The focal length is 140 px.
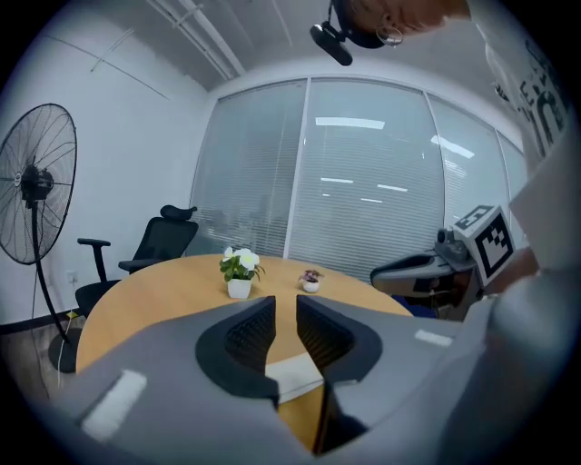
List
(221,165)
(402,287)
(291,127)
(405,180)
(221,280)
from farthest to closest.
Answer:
(221,165)
(291,127)
(405,180)
(221,280)
(402,287)

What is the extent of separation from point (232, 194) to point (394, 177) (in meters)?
1.240

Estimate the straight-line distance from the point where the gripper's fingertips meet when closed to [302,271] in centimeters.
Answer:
64.3

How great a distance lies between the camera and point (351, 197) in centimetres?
85.0

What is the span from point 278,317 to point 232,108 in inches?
71.15

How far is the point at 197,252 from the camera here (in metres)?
1.222

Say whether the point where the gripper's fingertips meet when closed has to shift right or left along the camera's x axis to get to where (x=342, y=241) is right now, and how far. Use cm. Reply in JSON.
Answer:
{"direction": "right", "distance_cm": 36.0}

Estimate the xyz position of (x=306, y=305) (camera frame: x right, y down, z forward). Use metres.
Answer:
(0.014, 0.058, 0.096)

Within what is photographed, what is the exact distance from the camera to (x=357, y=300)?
1.481 feet

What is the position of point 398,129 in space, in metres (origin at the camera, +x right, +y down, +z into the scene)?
(0.847, -0.767, 0.723)

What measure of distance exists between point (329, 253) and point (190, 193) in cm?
147.1

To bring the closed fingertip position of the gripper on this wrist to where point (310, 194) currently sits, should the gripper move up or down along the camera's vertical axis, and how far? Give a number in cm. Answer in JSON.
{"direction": "up", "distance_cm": 29.9}

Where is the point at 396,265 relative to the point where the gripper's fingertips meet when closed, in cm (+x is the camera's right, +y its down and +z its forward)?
(15.5, 0.0, 6.0)

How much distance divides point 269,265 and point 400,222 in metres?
0.892

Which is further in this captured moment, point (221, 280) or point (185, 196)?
point (185, 196)

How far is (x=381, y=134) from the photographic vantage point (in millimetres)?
768

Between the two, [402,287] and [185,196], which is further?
[185,196]

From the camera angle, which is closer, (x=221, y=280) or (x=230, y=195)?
(x=221, y=280)

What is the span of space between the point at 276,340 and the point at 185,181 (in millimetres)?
1584

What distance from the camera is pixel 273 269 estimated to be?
0.687 meters

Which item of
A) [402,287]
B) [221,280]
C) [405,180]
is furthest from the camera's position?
[405,180]

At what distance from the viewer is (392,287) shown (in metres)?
0.137

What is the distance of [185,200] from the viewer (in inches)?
48.05

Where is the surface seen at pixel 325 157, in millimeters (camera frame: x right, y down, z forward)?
(271, -518, 889)

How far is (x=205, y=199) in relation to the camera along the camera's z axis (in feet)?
3.868

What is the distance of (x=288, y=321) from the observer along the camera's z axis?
30.7 cm

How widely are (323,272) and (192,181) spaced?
1.524m
